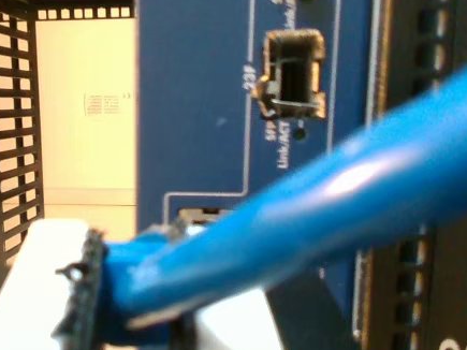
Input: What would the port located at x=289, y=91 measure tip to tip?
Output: 1.6 centimetres.
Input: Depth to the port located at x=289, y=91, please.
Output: 12.3 centimetres.
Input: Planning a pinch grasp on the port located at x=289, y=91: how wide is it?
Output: 1.0 centimetres.
